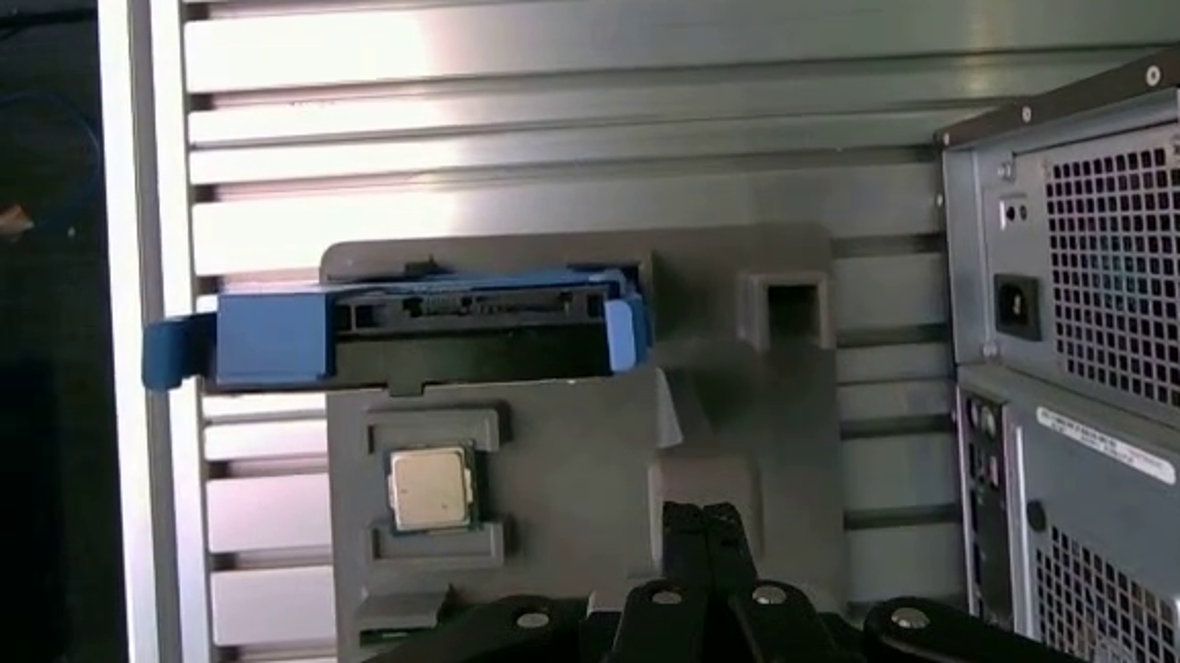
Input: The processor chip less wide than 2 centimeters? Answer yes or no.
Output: No.
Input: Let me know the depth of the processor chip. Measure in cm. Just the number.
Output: 32.7
